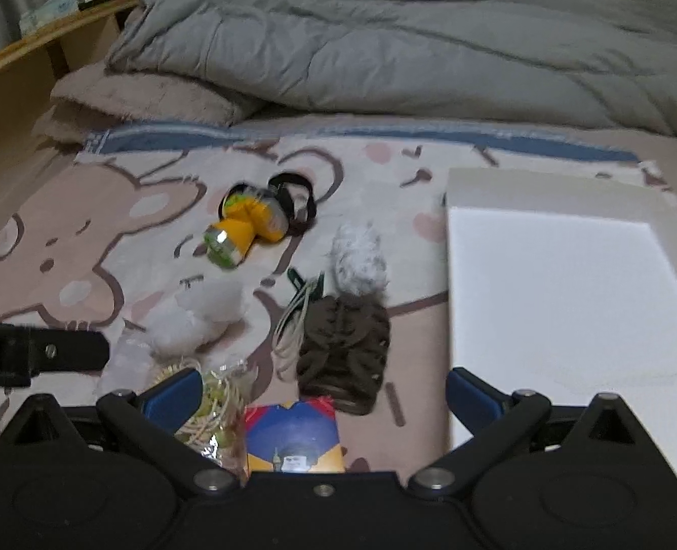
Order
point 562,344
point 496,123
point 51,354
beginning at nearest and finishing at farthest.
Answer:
point 51,354 → point 562,344 → point 496,123

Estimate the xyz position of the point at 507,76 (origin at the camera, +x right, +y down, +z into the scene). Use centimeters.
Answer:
(29.3, -34.0, 53.8)

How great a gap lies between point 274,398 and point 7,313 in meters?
0.376

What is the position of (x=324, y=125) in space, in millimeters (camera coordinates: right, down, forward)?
(-23, -259, 619)

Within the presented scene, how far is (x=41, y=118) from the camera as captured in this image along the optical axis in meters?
0.631

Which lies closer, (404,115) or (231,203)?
(231,203)

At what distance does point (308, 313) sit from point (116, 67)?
65.6cm

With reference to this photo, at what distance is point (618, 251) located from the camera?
0.324 m

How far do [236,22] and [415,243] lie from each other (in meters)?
0.571

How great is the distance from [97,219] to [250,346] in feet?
1.184

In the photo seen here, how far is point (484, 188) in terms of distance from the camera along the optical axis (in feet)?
1.227

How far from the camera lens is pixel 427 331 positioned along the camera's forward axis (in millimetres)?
295

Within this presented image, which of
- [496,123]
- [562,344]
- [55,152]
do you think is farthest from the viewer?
[55,152]

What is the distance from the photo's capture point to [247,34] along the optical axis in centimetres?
57.8

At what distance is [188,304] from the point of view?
0.925ft

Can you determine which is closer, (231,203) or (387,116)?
(231,203)

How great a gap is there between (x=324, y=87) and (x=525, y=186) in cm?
40.5

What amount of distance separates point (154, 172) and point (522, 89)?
2.043 ft

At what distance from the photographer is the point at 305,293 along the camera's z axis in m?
0.301

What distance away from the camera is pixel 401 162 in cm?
44.1

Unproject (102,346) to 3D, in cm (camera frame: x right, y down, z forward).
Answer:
(-10.6, 3.2, 14.4)

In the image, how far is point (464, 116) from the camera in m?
0.581

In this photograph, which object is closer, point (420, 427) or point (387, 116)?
point (420, 427)
